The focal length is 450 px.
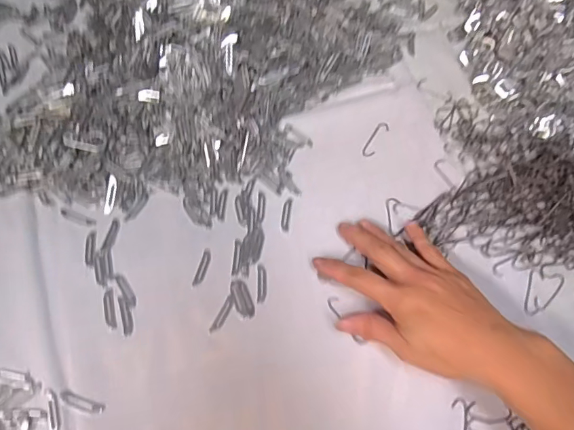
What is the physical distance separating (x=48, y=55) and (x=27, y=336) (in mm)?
291

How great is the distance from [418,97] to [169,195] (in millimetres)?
270

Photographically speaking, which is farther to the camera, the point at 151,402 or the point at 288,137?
the point at 288,137

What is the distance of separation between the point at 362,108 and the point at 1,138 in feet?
1.15

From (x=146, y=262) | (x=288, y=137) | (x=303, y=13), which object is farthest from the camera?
(x=303, y=13)

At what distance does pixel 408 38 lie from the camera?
1.593ft

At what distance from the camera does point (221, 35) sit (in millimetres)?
449

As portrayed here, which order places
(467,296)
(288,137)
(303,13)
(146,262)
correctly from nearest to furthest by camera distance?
(467,296), (146,262), (288,137), (303,13)

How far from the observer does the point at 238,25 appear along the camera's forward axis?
457mm

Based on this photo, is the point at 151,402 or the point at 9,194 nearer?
the point at 151,402

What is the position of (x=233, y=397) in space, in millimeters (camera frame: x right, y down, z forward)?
(-41, 140, 344)

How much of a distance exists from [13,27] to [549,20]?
1.852 ft

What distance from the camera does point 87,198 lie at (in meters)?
0.40

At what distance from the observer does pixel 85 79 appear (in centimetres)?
43.7

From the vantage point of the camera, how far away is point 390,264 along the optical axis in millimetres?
353

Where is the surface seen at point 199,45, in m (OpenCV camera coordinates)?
(-0.087, -0.168, 0.442)

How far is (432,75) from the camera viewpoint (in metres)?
0.47

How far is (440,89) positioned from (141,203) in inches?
12.67

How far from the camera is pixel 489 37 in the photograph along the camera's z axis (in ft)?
1.53

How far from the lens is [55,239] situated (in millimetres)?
391

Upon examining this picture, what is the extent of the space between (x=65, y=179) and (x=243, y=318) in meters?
0.20

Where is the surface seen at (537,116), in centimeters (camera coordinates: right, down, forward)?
(24.6, -9.6, 43.9)

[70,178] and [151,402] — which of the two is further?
[70,178]
